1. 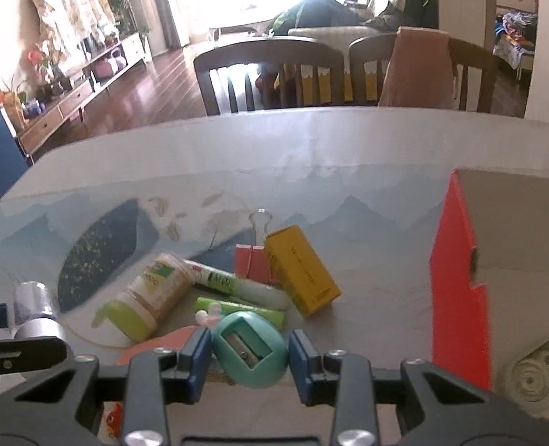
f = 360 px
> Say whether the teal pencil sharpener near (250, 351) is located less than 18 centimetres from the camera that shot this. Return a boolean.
True
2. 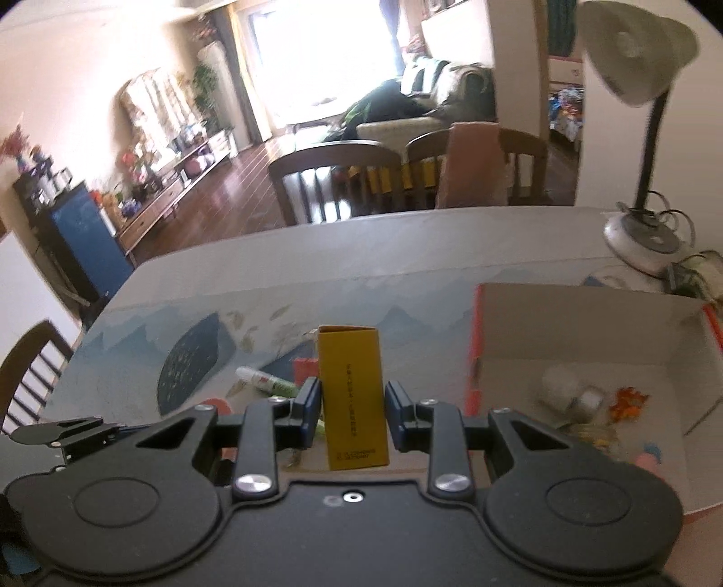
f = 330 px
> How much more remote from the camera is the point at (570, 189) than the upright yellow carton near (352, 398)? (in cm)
The point at (570, 189) sits 187.6 centimetres further back.
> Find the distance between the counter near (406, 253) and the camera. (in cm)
I'd estimate 52.3 centimetres.
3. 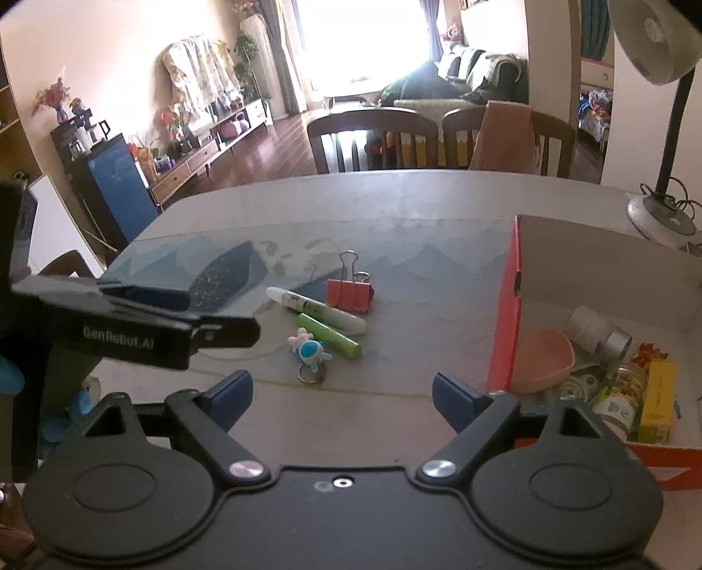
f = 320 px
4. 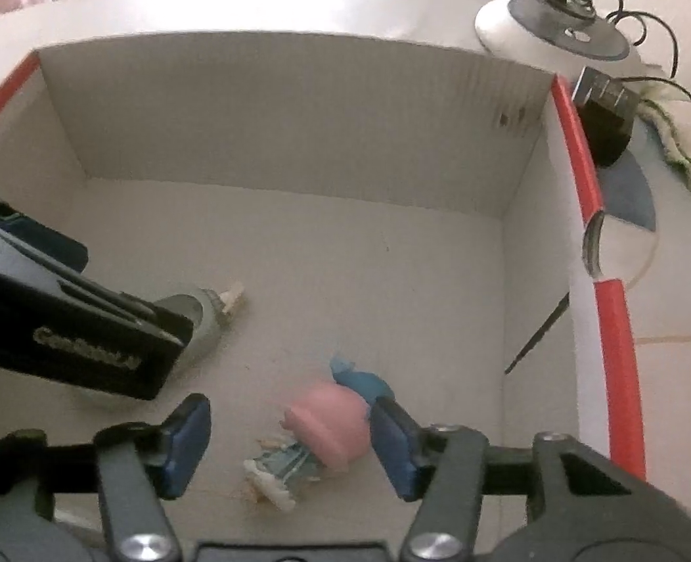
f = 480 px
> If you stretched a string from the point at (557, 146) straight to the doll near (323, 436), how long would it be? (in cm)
Around 16.2 centimetres.
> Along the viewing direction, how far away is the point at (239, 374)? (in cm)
About 23.3 centimetres.
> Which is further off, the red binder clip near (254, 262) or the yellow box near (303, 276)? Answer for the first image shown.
Probably the red binder clip.
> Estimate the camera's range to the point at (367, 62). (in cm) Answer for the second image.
The point at (367, 62) sits about 353.8 centimetres away.
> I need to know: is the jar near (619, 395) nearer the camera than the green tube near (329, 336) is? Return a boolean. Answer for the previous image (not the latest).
True
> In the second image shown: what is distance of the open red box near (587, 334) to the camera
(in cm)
Roughly 29.1 centimetres.
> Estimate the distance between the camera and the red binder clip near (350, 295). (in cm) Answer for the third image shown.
Around 36.5 centimetres.
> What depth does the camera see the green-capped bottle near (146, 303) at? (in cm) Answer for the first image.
It's roughly 28.4 centimetres from the lens.
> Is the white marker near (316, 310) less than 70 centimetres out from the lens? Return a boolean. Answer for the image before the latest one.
True
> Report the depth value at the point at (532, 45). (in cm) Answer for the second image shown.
About 126.6 centimetres from the camera.
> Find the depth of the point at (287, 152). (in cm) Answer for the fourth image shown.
I'd estimate 27.6 centimetres.
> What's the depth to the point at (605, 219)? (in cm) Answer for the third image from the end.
The point at (605, 219) sits about 50.1 centimetres away.
